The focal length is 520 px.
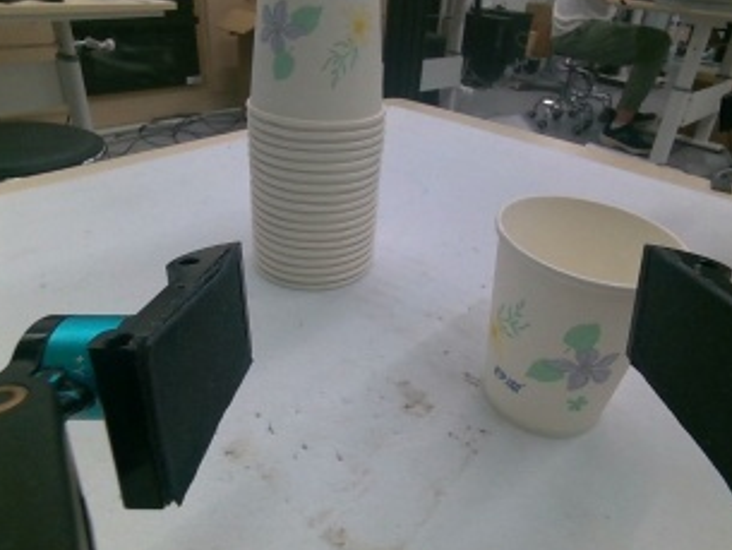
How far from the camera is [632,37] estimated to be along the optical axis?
102.74 inches

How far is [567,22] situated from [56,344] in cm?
317.1

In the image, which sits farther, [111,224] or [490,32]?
[490,32]

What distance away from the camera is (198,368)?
0.08 meters

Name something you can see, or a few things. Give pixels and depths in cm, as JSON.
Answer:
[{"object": "single cup", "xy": [570, 315], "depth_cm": 17.6}]

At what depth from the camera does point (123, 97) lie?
244.9cm

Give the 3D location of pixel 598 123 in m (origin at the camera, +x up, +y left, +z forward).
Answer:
(0.930, -1.432, 3.106)

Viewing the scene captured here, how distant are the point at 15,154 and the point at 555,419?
111.1cm

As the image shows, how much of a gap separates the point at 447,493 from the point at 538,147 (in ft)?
1.51

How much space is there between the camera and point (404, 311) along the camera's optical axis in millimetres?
282

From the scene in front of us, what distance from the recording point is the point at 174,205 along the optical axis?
0.37 meters

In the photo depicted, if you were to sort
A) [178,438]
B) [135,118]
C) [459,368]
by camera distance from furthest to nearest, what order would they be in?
[135,118]
[459,368]
[178,438]

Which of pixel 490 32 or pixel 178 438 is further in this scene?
pixel 490 32

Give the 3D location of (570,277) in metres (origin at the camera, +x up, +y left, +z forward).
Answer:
(-0.001, -0.067, 0.168)

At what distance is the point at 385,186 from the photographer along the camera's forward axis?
43.0cm

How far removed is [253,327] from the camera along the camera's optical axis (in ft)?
0.86

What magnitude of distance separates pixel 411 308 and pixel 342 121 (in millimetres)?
105

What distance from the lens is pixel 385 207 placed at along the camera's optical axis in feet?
1.30
